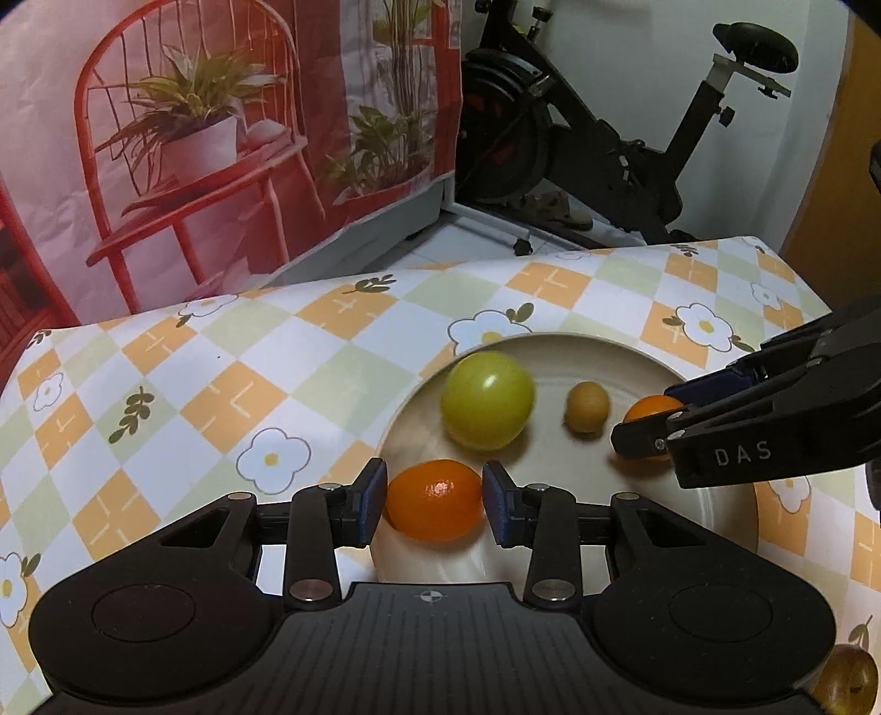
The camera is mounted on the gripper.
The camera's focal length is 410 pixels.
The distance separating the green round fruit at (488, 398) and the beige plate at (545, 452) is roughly 5.1 cm.
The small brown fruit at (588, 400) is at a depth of 20.2 cm.
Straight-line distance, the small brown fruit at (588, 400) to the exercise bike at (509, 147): 109.5 cm.
